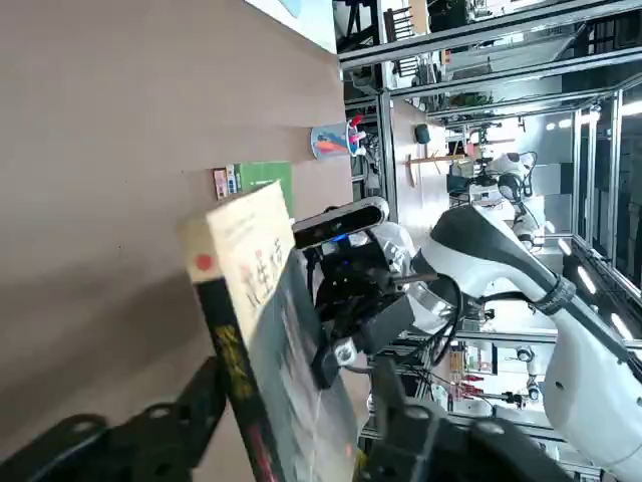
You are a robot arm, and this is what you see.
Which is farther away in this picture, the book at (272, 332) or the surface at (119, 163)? The surface at (119, 163)
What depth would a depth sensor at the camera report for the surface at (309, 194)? About 0.967 meters
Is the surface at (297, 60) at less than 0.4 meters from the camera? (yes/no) No
